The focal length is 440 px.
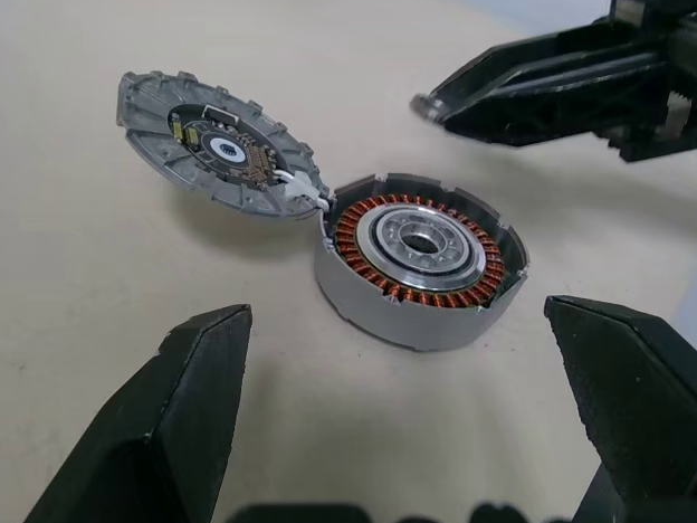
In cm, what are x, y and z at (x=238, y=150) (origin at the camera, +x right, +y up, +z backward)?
(-4.5, 4.6, -18.0)

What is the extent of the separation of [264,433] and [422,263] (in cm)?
8.7

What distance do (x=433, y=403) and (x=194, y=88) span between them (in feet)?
0.519

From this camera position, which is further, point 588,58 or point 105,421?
point 588,58

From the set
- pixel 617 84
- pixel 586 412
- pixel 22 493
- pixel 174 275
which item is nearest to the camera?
pixel 586 412

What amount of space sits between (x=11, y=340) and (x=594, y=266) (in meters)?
0.266

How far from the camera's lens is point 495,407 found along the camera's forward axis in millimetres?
163

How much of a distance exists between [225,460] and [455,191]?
6.49 inches

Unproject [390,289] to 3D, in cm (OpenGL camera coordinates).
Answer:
(1.6, -1.1, -16.5)

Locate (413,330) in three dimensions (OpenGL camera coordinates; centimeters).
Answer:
(2.4, -2.6, -16.4)

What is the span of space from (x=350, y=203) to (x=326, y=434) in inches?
3.96

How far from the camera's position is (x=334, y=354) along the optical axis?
0.164 m

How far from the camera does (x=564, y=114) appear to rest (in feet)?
0.488

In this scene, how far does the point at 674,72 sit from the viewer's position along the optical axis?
0.139 meters

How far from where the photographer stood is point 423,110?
17.1 centimetres

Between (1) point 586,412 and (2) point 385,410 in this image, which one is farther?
(2) point 385,410

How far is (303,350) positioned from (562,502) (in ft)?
0.330

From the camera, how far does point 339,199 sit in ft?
0.629

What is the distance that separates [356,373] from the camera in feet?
0.525

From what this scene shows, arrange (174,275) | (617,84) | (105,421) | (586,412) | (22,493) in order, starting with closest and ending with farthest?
(105,421) → (586,412) → (22,493) → (617,84) → (174,275)

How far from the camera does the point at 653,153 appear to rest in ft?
0.536

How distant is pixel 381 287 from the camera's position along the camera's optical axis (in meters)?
0.164

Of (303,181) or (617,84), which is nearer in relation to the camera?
(617,84)
